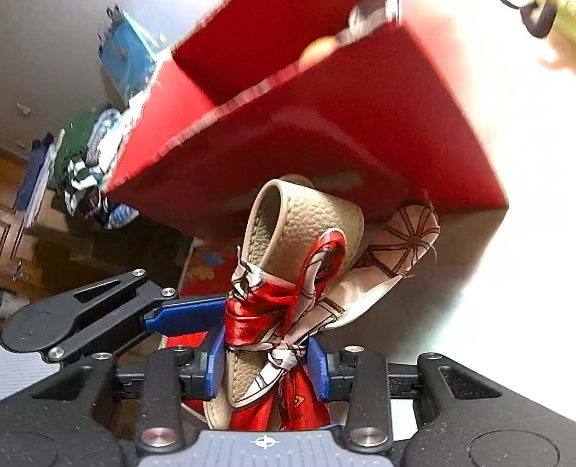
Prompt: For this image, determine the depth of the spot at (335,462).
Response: 51 mm

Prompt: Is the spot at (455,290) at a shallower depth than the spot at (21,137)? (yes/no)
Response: yes

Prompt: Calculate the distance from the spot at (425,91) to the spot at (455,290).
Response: 122 mm

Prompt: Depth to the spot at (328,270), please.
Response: 130 mm

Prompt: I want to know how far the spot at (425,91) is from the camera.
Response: 135 mm

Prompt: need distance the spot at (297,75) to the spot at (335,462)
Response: 137 mm

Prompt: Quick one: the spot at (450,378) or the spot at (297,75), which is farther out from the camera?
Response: the spot at (297,75)

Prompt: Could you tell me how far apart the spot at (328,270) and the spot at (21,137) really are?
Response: 2267 mm

